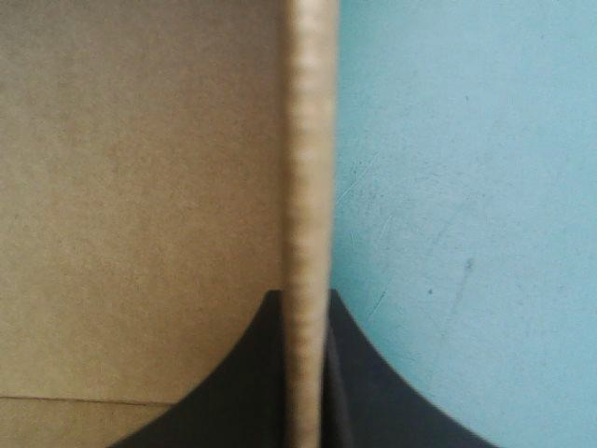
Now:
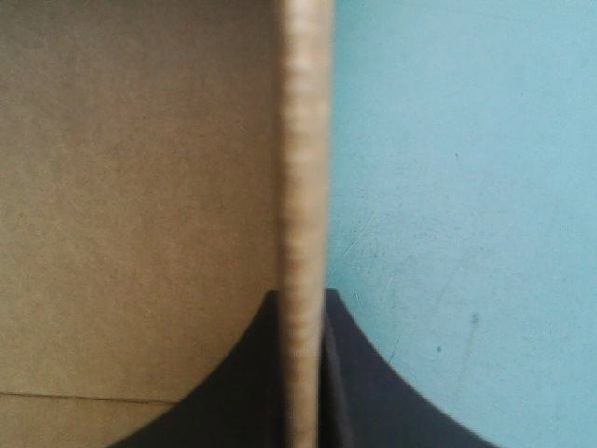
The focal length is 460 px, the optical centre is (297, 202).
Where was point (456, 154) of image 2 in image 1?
[467, 96]
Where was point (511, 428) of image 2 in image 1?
[496, 371]
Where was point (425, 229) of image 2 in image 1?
[427, 172]
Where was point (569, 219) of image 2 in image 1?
[578, 169]
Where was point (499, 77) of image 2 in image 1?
[521, 15]
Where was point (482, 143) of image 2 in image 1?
[496, 85]
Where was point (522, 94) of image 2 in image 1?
[544, 35]
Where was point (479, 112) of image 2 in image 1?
[496, 52]
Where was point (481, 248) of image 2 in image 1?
[483, 195]
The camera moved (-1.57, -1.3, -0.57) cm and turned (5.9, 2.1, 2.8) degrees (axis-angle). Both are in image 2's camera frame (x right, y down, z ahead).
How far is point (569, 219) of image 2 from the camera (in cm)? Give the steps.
Match in image 1: (578, 169)
Lens distortion: small
With the camera's turn undone = (578, 169) rotated by (-5.9, -2.1, -2.8) degrees = (554, 204)
Shift in x = 554 - 569 = -15 px
Pixels from centre = 554 - 297 = 257 px
Depth = (focal length · move right - pixels from centre · move ahead) / shift = (460 · (-1.57) - 257 · (-0.57)) / (-15) = (-722.2 - (-146.49)) / (-15) = -575.71 / (-15) = 38.4 cm
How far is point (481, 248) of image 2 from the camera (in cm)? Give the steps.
Match in image 1: (483, 195)
Lens distortion: small
With the camera's turn undone = (483, 195) rotated by (-5.9, -2.1, -2.8) degrees = (465, 234)
Shift in x = 465 - 481 = -16 px
Pixels from centre = 465 - 297 = 168 px
Depth = (focal length · move right - pixels from centre · move ahead) / shift = (460 · (-1.57) - 168 · (-0.57)) / (-16) = (-722.2 - (-95.76)) / (-16) = -626.44 / (-16) = 39.2 cm
